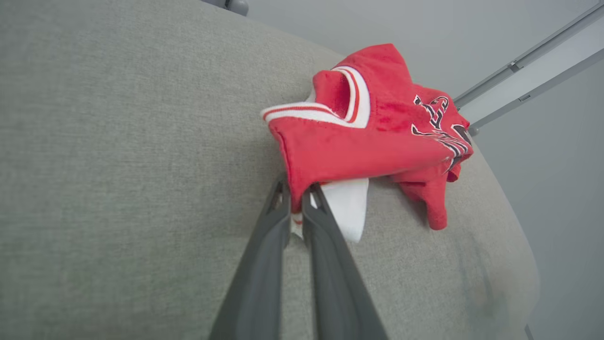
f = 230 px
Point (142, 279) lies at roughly 12.0 cm from the camera.
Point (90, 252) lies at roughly 11.3 cm from the camera.
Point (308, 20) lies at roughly 60.2 cm from the camera.
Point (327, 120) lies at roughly 14.4 cm from the camera.
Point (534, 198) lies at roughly 93.3 cm from the camera.
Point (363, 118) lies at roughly 18.7 cm from the camera.
